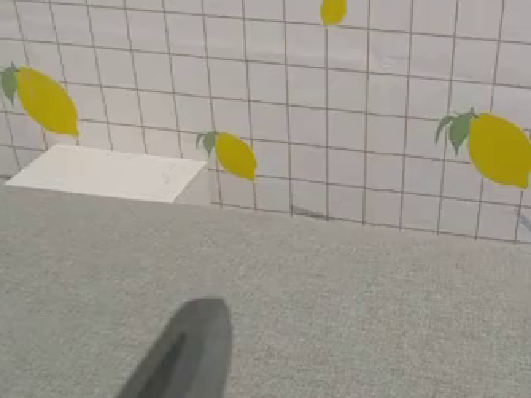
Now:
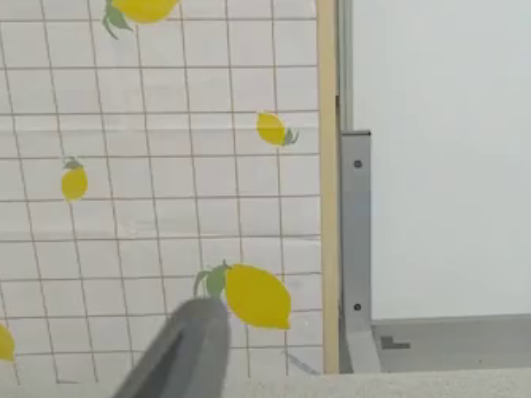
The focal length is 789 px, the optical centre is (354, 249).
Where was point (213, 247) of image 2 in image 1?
[463, 92]
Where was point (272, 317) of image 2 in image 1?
[512, 174]
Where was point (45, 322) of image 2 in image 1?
[287, 146]
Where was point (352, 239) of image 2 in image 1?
out of view
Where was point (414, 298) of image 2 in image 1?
out of view
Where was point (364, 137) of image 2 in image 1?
out of view
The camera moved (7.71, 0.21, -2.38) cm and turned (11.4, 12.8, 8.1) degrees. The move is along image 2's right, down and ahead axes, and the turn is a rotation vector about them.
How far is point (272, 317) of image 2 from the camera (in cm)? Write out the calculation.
In image 1: (512, 174)
Lens distortion: small
With the camera's turn undone = (512, 174) rotated by (-11.4, -12.8, -8.1) degrees = (333, 323)
Disparity in x = 333 - 272 = 61 px
Pixels from centre = 333 - 354 = -21 px
Depth = (focal length * move right - pixels from centre * move ahead) / disparity = (789 * 7.71 - (-21) * (-2.38)) / 61 = (6083.19 - 49.98) / 61 = 6033.21 / 61 = 98.9 cm
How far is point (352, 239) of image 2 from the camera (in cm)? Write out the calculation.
In image 1: out of view, so can't triangulate
Depth by eye ~ 109.7 cm
